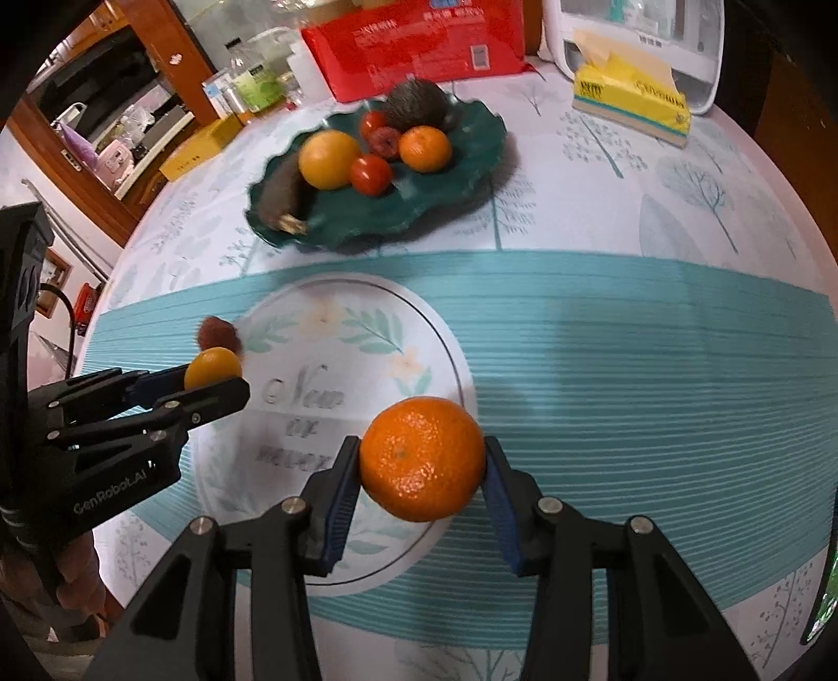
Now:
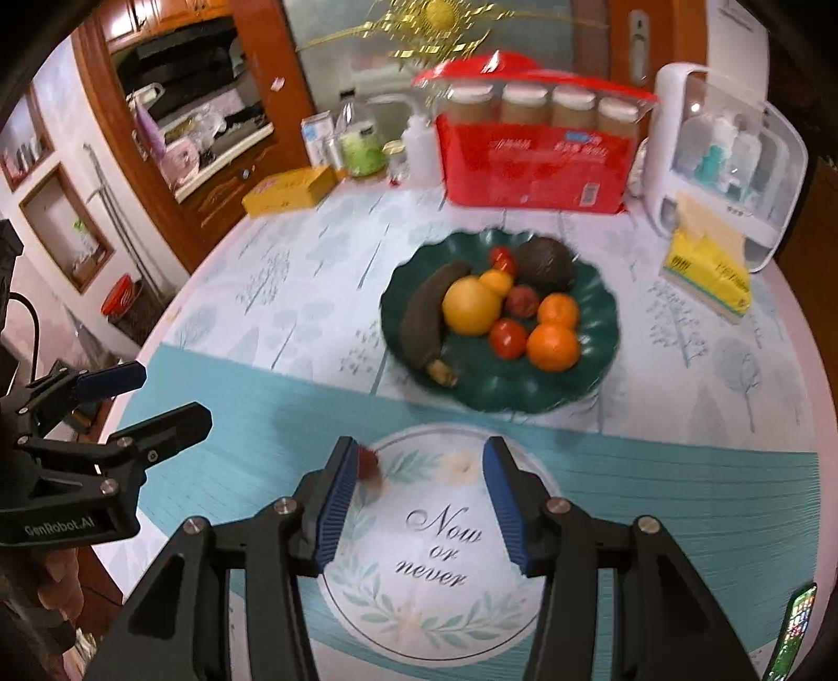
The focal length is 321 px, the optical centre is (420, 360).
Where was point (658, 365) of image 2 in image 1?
[577, 176]
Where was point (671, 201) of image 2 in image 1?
[573, 44]
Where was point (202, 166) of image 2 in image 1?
[136, 161]
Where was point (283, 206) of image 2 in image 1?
[195, 160]
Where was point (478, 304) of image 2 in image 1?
[330, 149]
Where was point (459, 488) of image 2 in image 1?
[316, 344]
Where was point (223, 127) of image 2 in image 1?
[151, 121]
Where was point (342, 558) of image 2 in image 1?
[211, 453]
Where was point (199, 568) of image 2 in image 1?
on the gripper
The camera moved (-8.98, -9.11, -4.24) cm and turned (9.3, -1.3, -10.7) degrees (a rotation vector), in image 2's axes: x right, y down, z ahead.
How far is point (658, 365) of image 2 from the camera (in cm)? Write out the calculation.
Match in image 1: (577, 176)
Lens distortion: too large to triangulate
Depth ≈ 26.0 cm
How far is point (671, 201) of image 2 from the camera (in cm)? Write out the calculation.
Match in image 1: (573, 44)
Lens distortion: too large to triangulate
Depth ≈ 30.5 cm
